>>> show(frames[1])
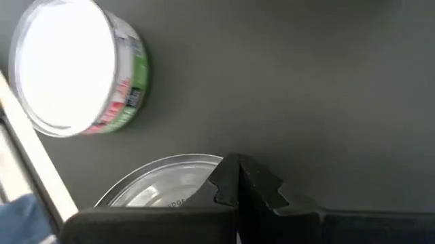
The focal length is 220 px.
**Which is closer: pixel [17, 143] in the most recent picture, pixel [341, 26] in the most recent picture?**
Comparing pixel [17, 143] in the most recent picture with pixel [341, 26] in the most recent picture, the nearer to the camera is pixel [341, 26] in the most recent picture.

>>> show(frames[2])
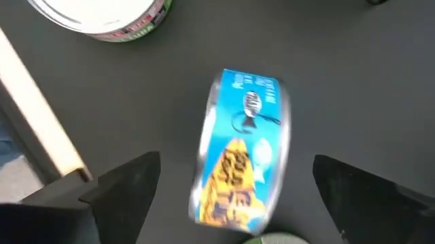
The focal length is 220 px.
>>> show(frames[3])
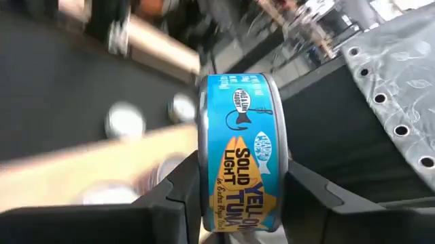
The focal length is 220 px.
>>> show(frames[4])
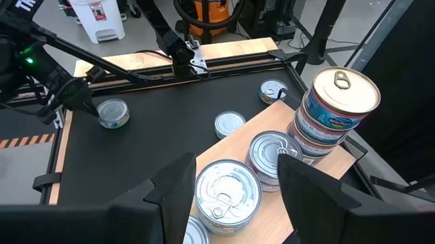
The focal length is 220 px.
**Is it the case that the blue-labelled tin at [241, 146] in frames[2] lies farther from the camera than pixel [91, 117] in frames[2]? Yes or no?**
no

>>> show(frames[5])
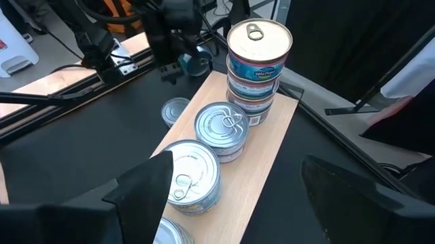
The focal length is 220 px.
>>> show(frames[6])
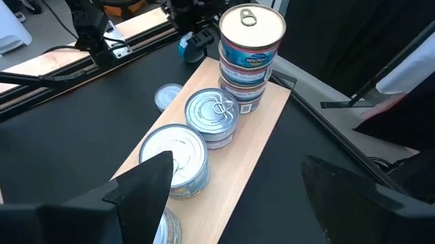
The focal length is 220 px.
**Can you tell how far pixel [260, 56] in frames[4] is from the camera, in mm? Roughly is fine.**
Seen from the camera, pixel [260, 56] in frames[4] lies at a depth of 810 millimeters.

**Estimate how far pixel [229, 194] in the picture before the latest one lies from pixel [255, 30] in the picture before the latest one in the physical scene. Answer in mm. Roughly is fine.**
The estimated distance from pixel [229, 194] in the picture before the latest one to pixel [255, 30] in the picture before the latest one is 250 millimeters.

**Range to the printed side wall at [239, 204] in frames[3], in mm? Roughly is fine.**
Along the camera's viewing axis, the printed side wall at [239, 204] in frames[3] is 85 millimeters out.

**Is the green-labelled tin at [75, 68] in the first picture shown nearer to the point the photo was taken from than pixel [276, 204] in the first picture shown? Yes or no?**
no

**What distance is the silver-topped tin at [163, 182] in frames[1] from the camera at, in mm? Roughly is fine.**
Along the camera's viewing axis, the silver-topped tin at [163, 182] in frames[1] is 132 millimeters out.

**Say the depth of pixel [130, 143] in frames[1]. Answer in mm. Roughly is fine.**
The camera's distance to pixel [130, 143] in frames[1] comes out to 149 millimeters.

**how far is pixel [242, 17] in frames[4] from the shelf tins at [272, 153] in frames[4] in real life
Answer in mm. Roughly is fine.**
The actual distance between the shelf tins at [272, 153] in frames[4] and pixel [242, 17] in frames[4] is close to 2416 millimeters.

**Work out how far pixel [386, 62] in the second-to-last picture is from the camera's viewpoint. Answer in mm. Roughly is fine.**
Relative to the camera, pixel [386, 62] in the second-to-last picture sits at a depth of 1225 millimeters.

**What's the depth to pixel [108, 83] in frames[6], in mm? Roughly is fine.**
Measured from the camera, pixel [108, 83] in frames[6] is 643 millimeters away.

